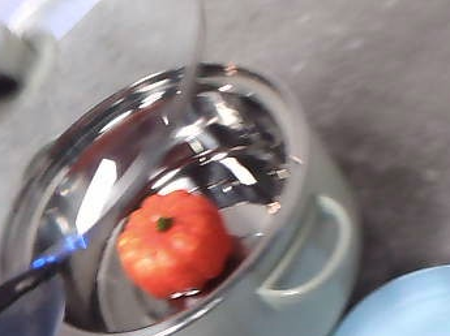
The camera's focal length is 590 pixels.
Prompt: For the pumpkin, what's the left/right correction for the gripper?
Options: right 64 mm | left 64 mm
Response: left 64 mm

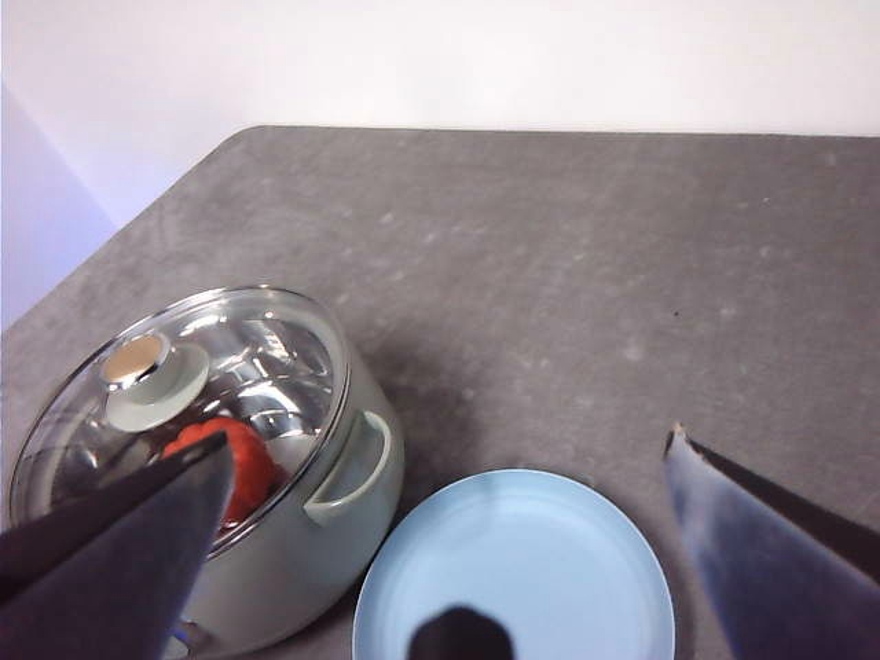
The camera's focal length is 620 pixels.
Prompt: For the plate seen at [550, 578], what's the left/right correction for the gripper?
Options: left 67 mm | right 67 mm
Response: right 67 mm

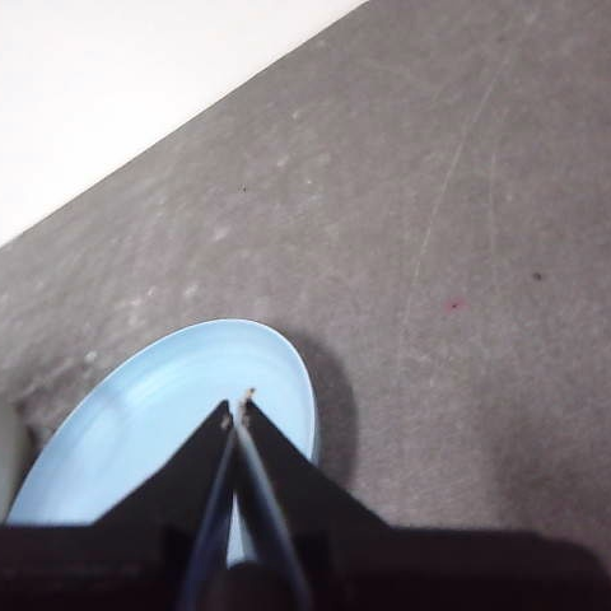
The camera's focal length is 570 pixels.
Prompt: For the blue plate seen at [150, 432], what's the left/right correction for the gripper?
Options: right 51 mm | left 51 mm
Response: left 51 mm

